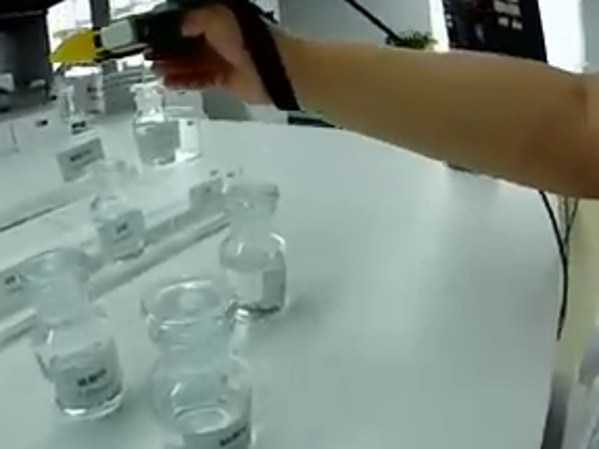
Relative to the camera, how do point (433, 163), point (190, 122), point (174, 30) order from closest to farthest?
1. point (174, 30)
2. point (190, 122)
3. point (433, 163)

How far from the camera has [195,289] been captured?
17.0 centimetres

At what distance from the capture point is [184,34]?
0.325 metres

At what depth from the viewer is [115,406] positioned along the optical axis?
0.218 m

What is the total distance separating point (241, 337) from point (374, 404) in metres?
0.104

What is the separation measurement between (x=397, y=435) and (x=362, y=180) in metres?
0.451

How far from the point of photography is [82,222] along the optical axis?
0.348m

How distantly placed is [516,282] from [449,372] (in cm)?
15.1

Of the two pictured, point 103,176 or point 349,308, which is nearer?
point 349,308

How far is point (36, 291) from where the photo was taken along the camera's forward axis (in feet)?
0.591

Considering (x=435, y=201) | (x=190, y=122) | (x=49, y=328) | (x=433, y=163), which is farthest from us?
(x=433, y=163)

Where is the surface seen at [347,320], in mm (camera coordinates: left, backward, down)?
(-36, -310, 67)

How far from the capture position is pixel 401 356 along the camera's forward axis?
27.3 cm

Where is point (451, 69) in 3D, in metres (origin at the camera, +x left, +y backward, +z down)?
(-0.113, -0.291, -0.109)

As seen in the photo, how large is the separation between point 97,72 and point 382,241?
32.1 centimetres

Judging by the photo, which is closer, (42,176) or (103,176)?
(42,176)

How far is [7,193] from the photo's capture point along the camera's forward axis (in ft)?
1.022

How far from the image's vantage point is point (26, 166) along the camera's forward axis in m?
0.329

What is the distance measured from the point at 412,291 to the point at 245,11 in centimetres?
25.3

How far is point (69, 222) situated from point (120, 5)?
5940mm

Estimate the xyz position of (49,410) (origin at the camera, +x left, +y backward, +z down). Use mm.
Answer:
(142, -210, 109)

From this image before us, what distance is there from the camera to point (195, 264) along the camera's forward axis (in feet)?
1.280

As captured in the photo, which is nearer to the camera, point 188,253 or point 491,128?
point 491,128
